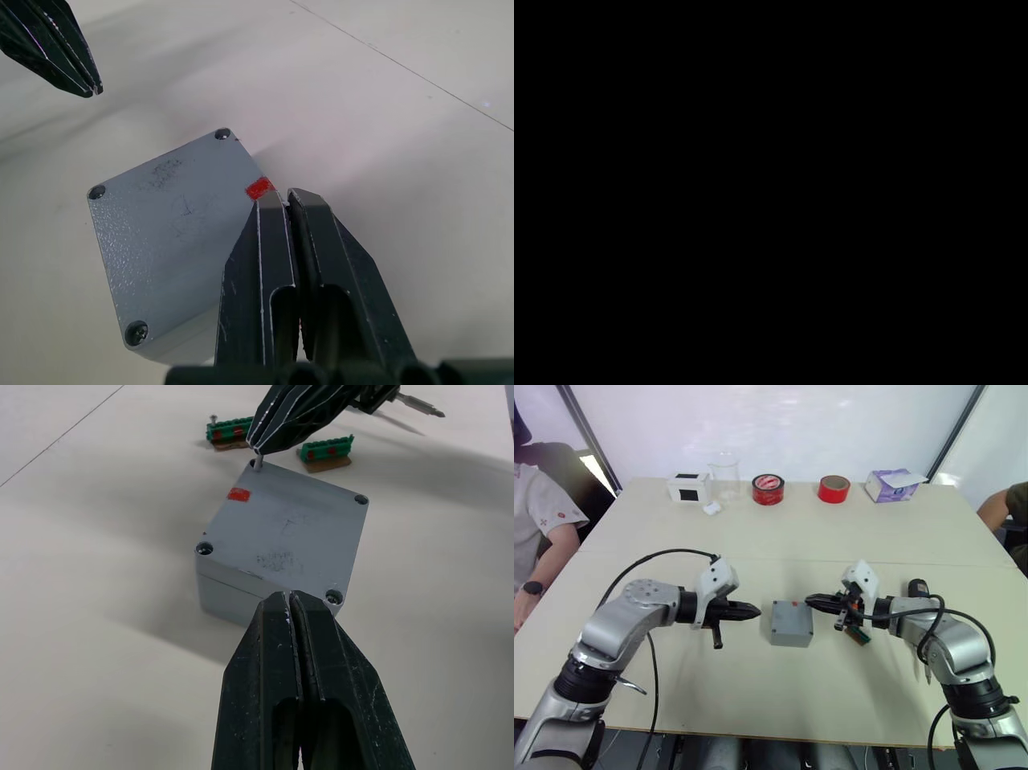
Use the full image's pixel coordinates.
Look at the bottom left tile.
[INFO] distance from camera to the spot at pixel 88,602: 7.5 inches
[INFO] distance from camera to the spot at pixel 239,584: 6.2 inches
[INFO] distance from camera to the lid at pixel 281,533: 6.4 inches
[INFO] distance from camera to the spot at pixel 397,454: 12.2 inches
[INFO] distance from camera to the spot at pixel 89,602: 7.5 inches
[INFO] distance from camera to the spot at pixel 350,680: 2.4 inches
